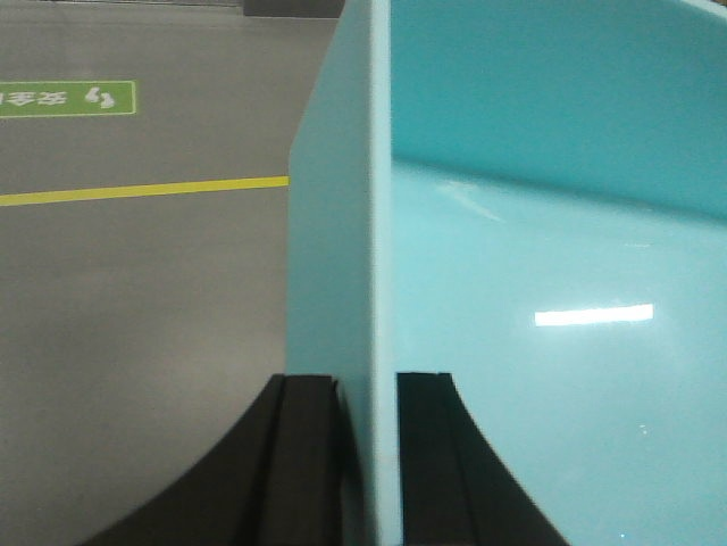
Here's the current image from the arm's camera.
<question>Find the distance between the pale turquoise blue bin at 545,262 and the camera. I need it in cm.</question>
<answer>22.5</answer>
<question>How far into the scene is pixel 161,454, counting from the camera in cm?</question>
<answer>131.3</answer>
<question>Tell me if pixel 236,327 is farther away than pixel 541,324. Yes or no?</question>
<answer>yes</answer>
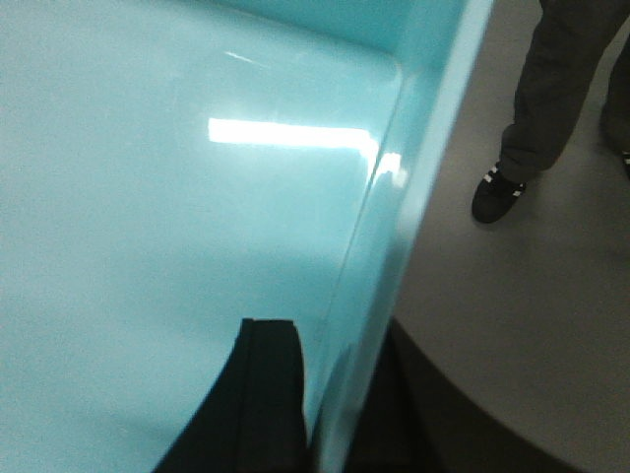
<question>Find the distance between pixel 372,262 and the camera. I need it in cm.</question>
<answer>14.1</answer>
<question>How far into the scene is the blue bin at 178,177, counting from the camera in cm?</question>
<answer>19.3</answer>
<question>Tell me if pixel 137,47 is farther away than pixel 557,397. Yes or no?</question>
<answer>no</answer>
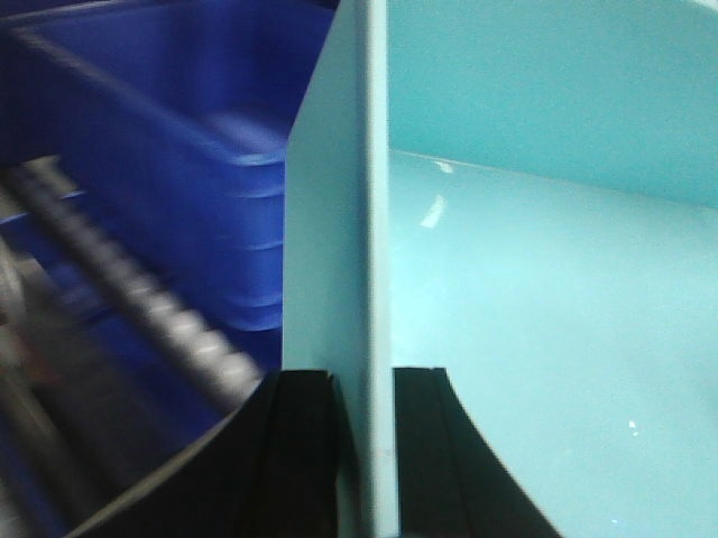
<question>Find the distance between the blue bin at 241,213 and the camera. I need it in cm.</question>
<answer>40.0</answer>
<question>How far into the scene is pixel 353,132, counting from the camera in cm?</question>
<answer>11.7</answer>
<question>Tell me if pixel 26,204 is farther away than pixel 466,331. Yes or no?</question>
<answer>yes</answer>
